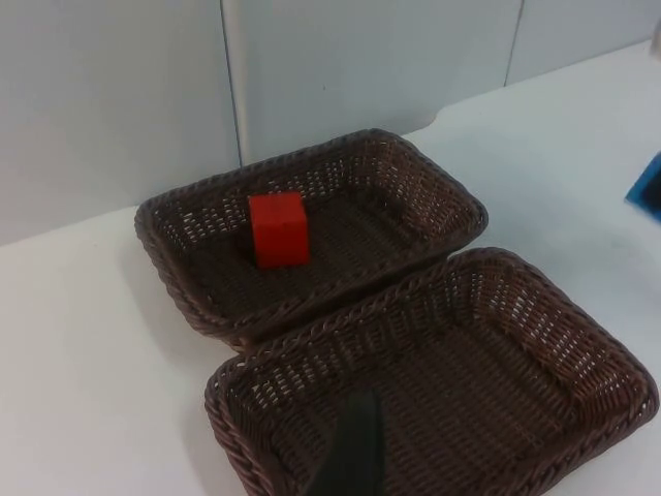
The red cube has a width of 48 mm.
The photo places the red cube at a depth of 576 mm.
